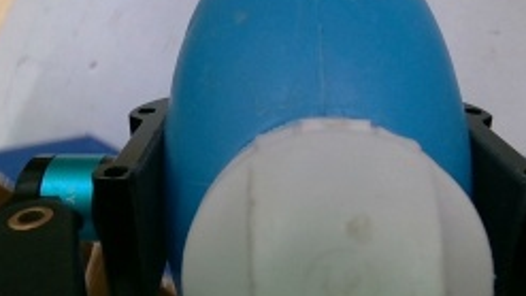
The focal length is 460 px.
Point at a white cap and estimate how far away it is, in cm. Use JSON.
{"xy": [337, 265], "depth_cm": 5.3}
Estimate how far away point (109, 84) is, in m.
0.408
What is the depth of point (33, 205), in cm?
7.2
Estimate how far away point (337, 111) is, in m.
0.075
